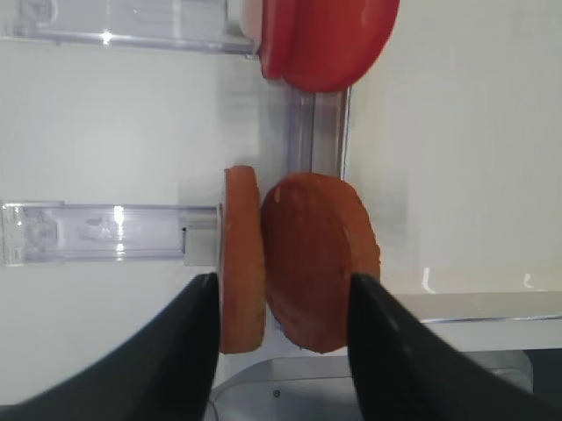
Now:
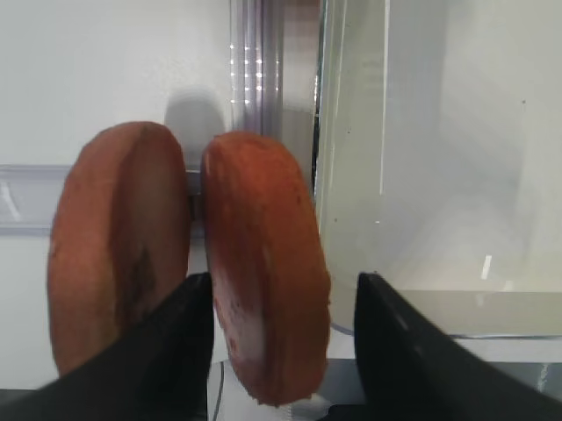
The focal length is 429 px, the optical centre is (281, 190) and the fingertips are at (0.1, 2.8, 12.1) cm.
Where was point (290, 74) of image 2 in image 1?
[316, 157]
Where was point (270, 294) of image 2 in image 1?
[350, 254]
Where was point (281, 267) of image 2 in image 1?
[355, 239]
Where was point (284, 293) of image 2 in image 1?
[358, 253]
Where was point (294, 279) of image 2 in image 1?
[363, 245]
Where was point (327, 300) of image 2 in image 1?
[378, 260]
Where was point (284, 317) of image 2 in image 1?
[359, 267]
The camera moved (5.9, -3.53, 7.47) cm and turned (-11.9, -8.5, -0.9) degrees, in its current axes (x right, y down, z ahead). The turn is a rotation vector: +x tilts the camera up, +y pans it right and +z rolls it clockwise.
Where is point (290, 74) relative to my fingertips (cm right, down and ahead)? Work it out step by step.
Match in image 1: (316, 157)
Lens distortion: small
Corrected for the turn = (316, 157) rotated by (11.9, 8.5, 0.9) degrees = (386, 64)
Parallax in x = 386 − 290 = 96 px
Pixels from centre = 386 − 281 = 105 px
Depth = (focal length × move right − pixels from centre × move ahead) ÷ parallax = (429 × 5.9 − 105 × 7.47) ÷ 96 = (2531.1 − 784.35) ÷ 96 = 1746.75 ÷ 96 = 18.2 cm
Right of the camera = (x − centre x) × depth ÷ focal length = (290 − 281) × 18.2 ÷ 429 = 0.4 cm
Down from the camera = (y − centre y) × depth ÷ focal length = (74 − 190) × 18.2 ÷ 429 = -4.9 cm
Offset = (right, down, depth) − fingertips = (0.4, -4.9, 18.2) − (0.1, 2.8, 12.1) = (0.3, -7.7, 6.1) cm
Would closing now pinch that exact spot? no
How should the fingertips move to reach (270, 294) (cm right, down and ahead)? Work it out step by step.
Match in image 1: (350, 254)
Lens distortion: small
Corrected for the turn = (350, 254) rotated by (11.9, 8.5, 0.9) degrees = (416, 167)
Parallax in x = 416 − 270 = 146 px
Pixels from centre = 416 − 281 = 135 px
Depth = (focal length × move right − pixels from centre × move ahead) ÷ parallax = (429 × 5.9 − 135 × 7.47) ÷ 146 = (2531.1 − 1008.45) ÷ 146 = 1522.65 ÷ 146 = 10.4 cm
Right of the camera = (x − centre x) × depth ÷ focal length = (270 − 281) × 10.4 ÷ 429 = -0.3 cm
Down from the camera = (y − centre y) × depth ÷ focal length = (294 − 190) × 10.4 ÷ 429 = 2.5 cm
Offset = (right, down, depth) − fingertips = (-0.3, 2.5, 10.4) − (0.1, 2.8, 12.1) = (-0.4, -0.3, -1.7) cm
Would closing now pinch that exact spot? yes
